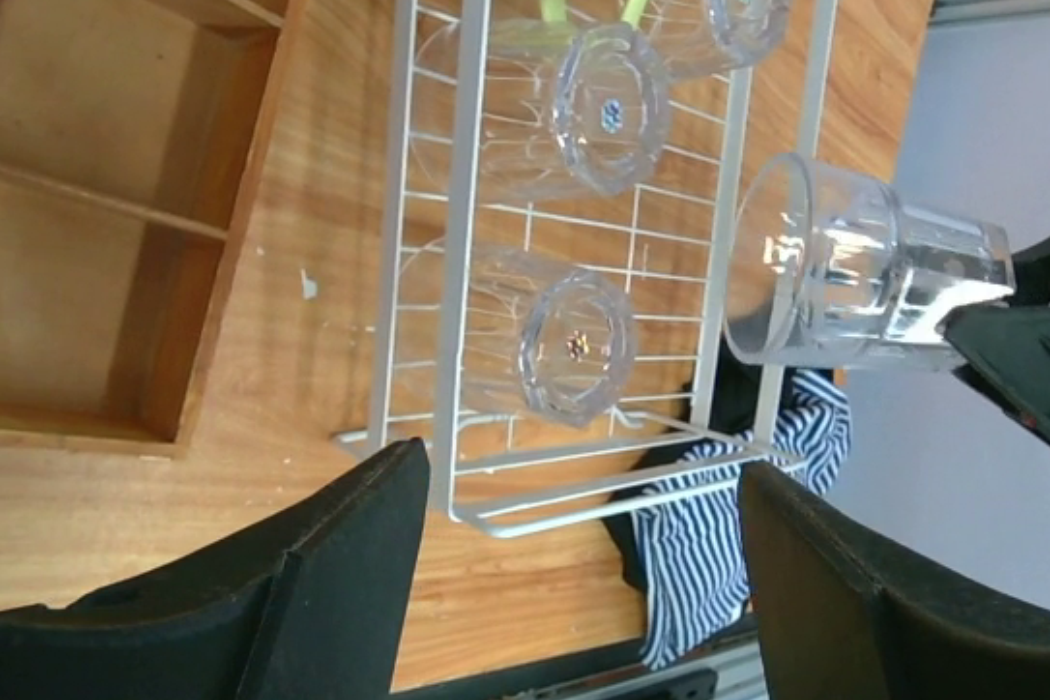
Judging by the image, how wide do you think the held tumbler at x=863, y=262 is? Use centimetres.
7.0 centimetres

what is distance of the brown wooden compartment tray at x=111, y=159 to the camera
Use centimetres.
29.0 centimetres

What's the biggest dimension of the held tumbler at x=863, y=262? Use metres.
0.106 metres

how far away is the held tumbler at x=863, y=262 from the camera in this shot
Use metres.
0.266 metres

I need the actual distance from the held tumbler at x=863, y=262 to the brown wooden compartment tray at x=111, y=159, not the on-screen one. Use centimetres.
28.6 centimetres

